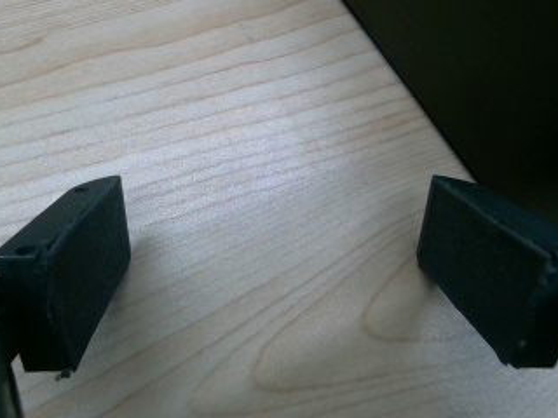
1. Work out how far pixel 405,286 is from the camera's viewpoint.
101mm.
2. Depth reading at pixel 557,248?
65mm.
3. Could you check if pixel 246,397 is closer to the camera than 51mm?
Nope.
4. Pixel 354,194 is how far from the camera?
112mm.
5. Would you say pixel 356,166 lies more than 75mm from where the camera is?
Yep.
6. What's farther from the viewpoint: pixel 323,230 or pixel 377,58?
Pixel 377,58.
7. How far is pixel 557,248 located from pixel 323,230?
53mm.
